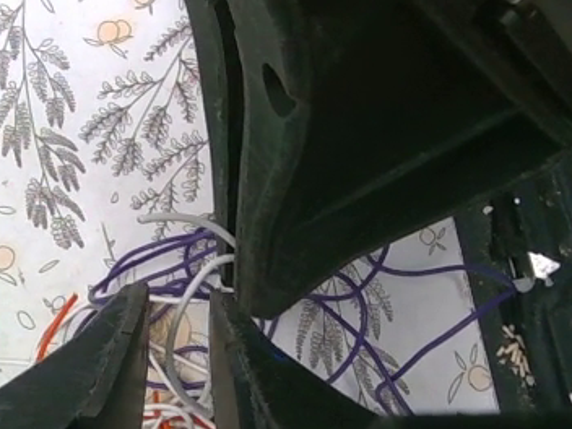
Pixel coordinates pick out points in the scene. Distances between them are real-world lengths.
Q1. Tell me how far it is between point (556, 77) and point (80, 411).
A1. Straight line: 8.7 cm.

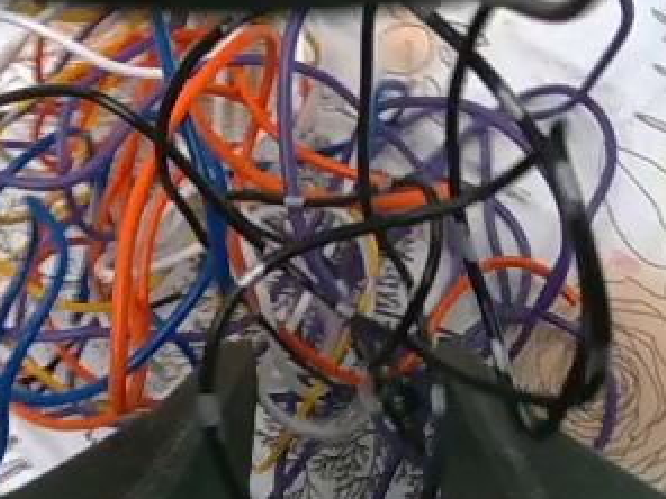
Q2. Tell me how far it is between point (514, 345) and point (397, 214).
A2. Straight line: 3.4 cm.

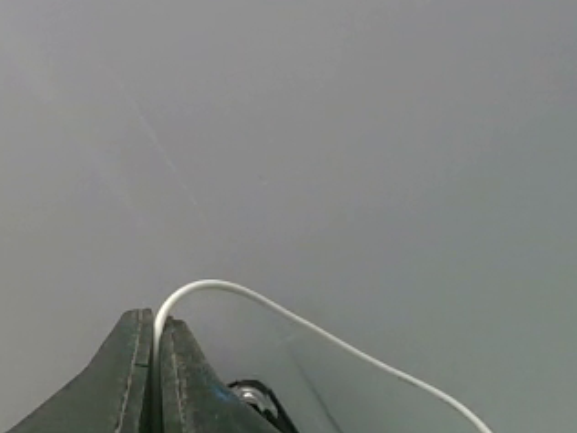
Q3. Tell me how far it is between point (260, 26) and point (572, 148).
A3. Straight line: 19.5 cm.

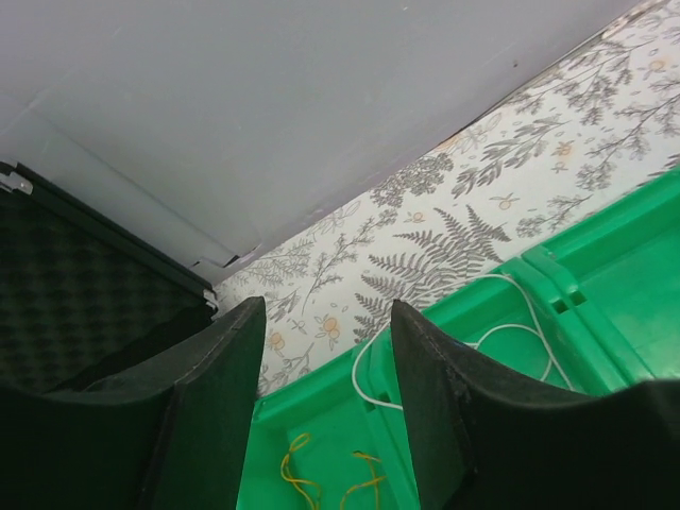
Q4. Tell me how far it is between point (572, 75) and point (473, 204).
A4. Straight line: 14.3 cm.

